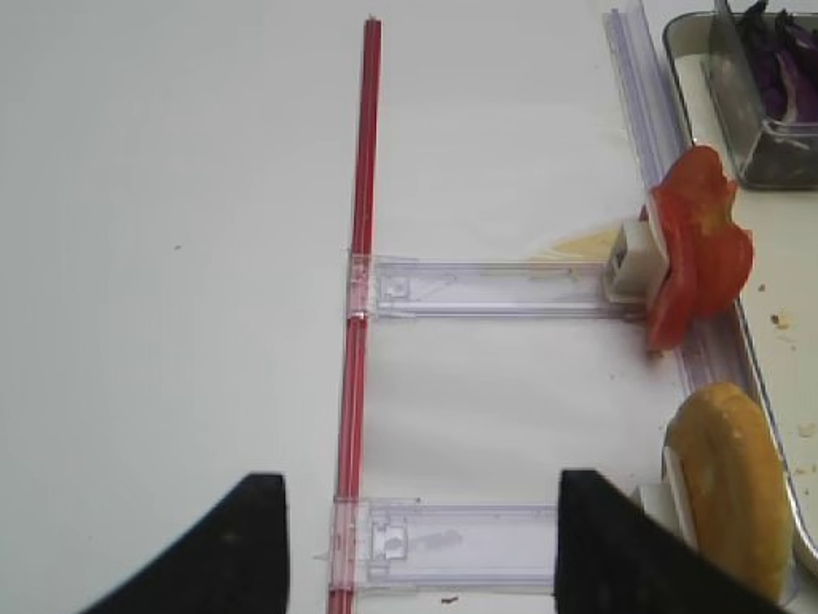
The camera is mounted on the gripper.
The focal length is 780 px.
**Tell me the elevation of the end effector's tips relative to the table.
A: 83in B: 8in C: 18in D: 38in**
B

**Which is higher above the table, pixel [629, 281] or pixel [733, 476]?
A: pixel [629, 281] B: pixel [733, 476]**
B

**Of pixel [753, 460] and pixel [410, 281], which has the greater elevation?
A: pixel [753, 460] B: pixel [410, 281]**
A

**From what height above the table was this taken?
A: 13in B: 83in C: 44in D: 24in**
A

